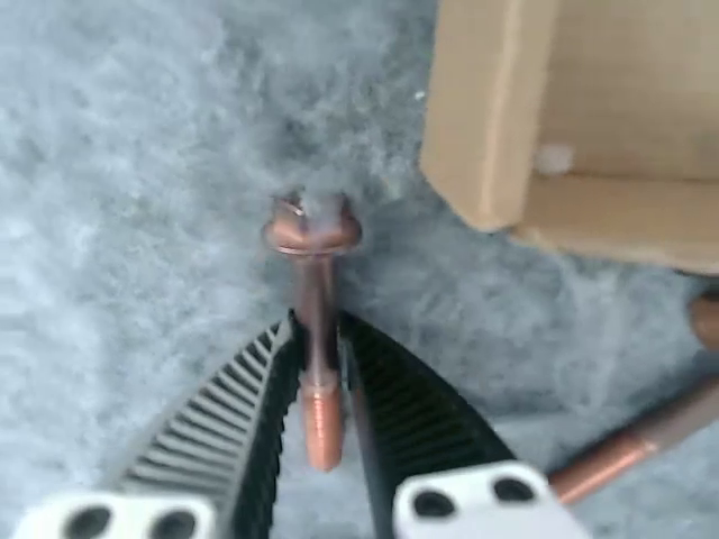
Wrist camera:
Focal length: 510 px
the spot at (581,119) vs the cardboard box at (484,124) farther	The spot at (581,119).
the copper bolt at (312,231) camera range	10.3 centimeters.
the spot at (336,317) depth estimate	11.7 centimeters.
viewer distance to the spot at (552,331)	12.3 centimeters.
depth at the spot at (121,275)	11.6 centimeters.
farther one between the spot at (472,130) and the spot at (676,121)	The spot at (676,121).
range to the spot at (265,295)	11.8 centimeters.
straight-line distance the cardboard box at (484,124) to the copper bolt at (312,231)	4.7 centimeters.
